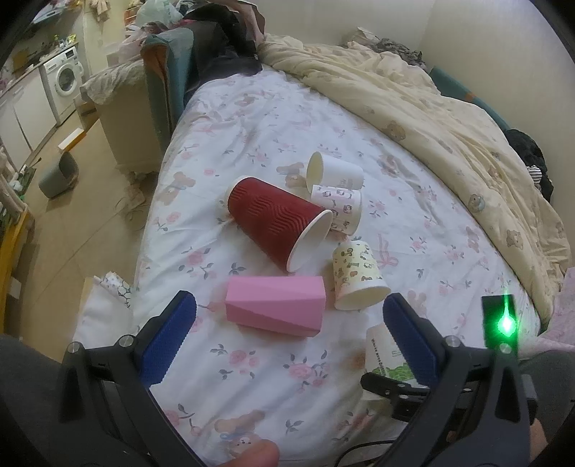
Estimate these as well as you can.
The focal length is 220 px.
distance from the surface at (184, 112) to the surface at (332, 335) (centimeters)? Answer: Best guess: 54.3 cm.
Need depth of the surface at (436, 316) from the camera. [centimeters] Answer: That's 27.0 cm.
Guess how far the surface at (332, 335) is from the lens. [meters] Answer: Looks like 0.242 m.
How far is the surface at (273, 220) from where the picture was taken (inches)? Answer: The depth is 9.5 in.
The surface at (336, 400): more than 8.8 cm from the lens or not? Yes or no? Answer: Yes
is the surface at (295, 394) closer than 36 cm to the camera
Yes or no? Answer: Yes
